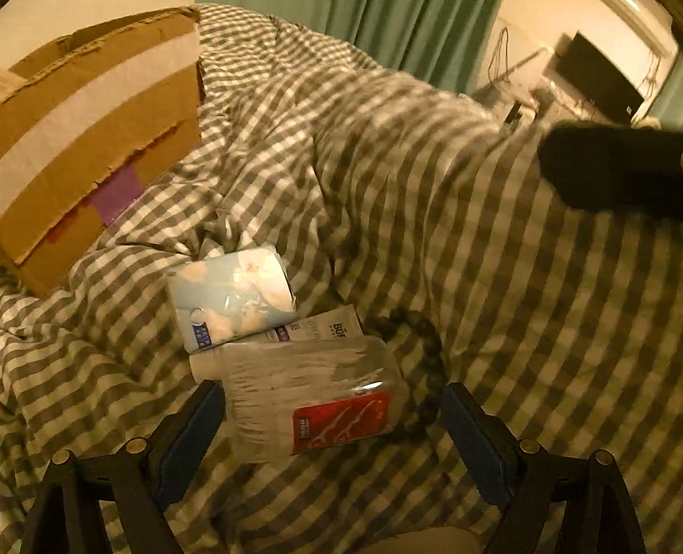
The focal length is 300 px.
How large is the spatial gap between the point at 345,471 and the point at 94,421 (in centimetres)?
16.6

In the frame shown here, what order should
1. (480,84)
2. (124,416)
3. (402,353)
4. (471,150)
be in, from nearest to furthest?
(124,416) → (471,150) → (402,353) → (480,84)

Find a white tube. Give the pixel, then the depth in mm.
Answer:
[324,328], 201 mm

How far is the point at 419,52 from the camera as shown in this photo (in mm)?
1598

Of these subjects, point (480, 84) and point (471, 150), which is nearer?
point (471, 150)

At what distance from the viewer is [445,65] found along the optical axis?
1585 mm

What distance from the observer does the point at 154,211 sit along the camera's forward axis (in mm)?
215

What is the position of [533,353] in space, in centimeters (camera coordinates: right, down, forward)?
(10.6, 4.0, 13.4)

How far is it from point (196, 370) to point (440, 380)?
0.533ft

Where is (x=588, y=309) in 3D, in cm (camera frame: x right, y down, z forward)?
(12.8, 1.3, 11.3)

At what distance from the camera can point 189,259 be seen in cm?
20.7

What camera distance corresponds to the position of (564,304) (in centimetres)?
12.5

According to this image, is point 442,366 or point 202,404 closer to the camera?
point 202,404

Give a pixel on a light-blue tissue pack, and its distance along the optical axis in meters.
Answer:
(231, 301), 0.180 meters

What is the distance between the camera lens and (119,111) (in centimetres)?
14.6

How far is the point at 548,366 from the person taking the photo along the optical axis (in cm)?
12.7

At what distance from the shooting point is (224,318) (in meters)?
0.175

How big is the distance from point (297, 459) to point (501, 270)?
0.162m

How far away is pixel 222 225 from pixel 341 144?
4.60 inches

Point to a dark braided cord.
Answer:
(426, 374)

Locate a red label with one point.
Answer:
(341, 424)
